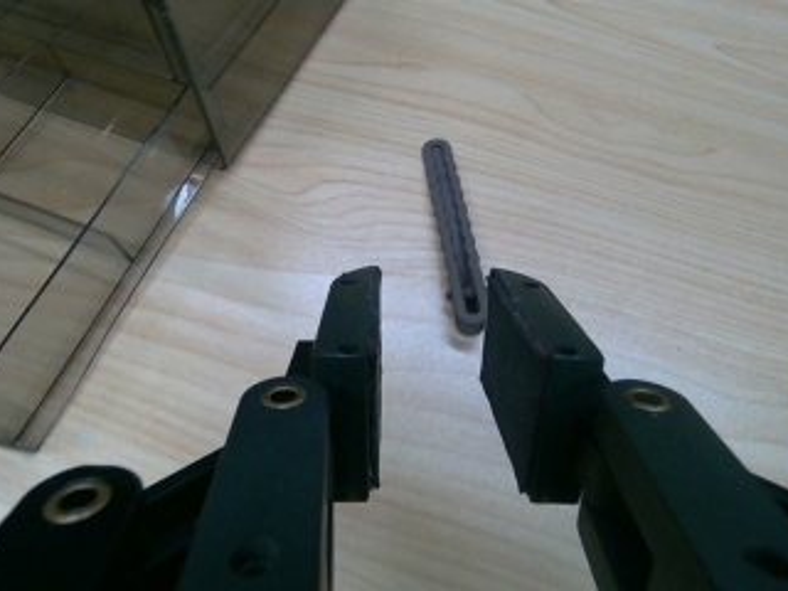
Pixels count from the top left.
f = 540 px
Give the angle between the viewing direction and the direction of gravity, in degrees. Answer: 25 deg
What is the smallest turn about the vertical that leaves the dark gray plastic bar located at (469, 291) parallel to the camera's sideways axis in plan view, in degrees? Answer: 84 deg
